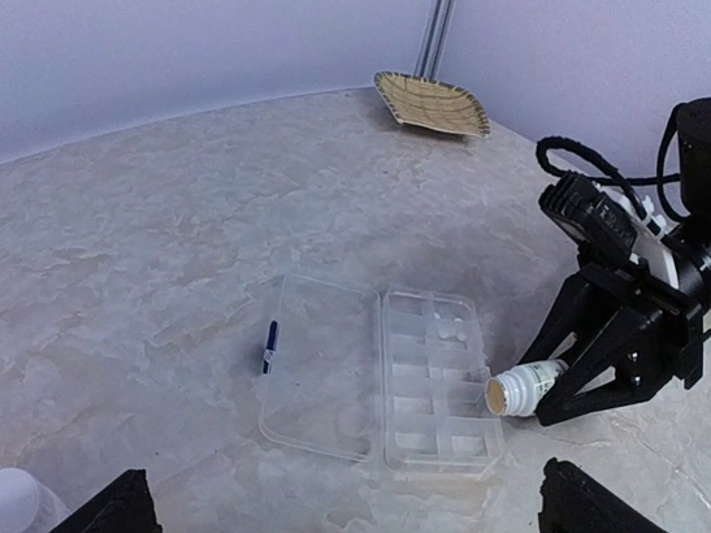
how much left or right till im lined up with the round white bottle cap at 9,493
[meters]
The lateral shift required before the jaws line up with the round white bottle cap at 9,493 is 0.144 m to the left.
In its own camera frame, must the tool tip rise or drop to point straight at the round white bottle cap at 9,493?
To aim directly at the round white bottle cap at 9,493, the end effector must shift, in its own camera frame, down.
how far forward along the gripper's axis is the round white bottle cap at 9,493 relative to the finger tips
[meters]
The gripper's remaining advance to be level with the round white bottle cap at 9,493 is 0.026 m.
